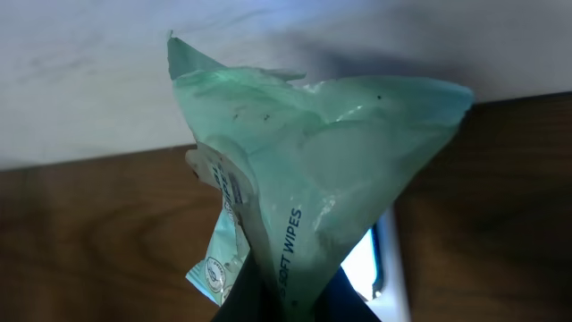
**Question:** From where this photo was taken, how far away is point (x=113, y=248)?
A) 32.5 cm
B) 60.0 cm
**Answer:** A

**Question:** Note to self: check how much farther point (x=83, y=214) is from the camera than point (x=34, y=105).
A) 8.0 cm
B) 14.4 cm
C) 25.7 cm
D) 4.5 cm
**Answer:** A

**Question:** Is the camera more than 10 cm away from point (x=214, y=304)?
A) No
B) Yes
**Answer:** B

